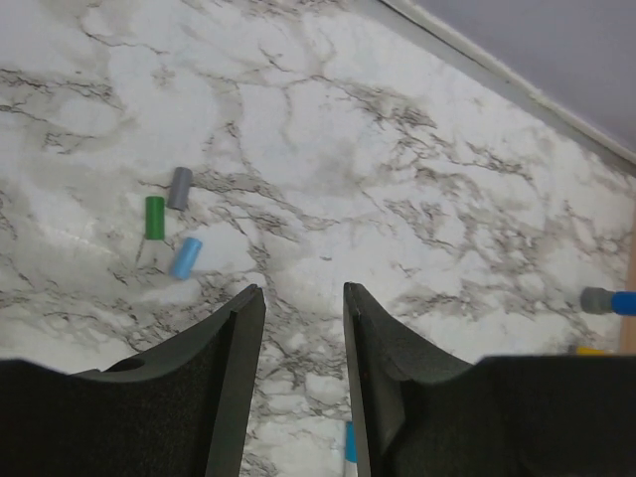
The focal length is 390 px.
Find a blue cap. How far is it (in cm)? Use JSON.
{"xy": [189, 252], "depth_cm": 27.8}
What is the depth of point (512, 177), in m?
0.427
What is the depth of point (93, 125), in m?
0.264
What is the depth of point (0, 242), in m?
0.241
